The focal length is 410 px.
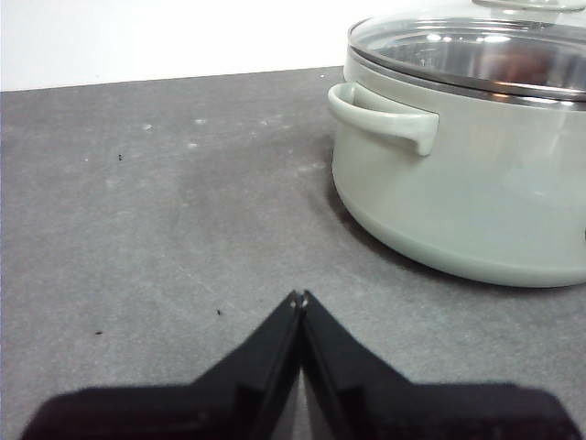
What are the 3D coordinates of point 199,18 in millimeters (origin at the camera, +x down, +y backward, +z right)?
(-314, -650, -156)

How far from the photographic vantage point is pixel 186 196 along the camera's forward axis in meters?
0.377

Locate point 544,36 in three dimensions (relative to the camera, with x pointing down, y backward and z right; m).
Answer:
(-0.162, -0.366, 0.215)

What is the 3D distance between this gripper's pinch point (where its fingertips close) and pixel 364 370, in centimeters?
5.1

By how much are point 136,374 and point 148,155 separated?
0.901 ft

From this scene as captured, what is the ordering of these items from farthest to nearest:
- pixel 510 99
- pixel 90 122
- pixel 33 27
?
pixel 33 27 > pixel 90 122 > pixel 510 99

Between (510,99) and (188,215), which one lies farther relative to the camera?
(188,215)

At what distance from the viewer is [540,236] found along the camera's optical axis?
235mm

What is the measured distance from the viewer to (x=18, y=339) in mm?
245

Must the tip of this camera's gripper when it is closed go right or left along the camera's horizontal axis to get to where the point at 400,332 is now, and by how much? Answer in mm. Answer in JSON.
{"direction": "right", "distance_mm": 62}

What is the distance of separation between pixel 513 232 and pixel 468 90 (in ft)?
0.278

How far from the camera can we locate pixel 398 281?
0.950 ft

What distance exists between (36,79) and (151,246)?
1.521 ft

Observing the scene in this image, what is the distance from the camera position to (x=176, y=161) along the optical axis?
17.09 inches

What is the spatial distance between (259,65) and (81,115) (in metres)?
0.308

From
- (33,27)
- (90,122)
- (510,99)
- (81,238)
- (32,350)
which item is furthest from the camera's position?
(33,27)

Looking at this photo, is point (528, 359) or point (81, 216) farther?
point (81, 216)

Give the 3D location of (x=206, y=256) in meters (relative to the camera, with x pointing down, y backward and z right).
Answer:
(0.027, -0.309, -0.069)

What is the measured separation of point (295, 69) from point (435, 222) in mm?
550

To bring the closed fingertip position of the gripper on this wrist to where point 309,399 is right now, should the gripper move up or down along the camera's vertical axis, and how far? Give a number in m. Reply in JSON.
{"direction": "down", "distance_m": 0.019}

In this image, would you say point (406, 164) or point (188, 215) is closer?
point (406, 164)

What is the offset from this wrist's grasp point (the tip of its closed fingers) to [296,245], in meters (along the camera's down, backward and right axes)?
(-0.008, -0.189, -0.003)

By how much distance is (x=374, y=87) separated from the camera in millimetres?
254

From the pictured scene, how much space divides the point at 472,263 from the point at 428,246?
28 millimetres

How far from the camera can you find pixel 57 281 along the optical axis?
284 millimetres

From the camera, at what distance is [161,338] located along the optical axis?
24.7 cm

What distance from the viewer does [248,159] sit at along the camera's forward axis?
1.444 ft
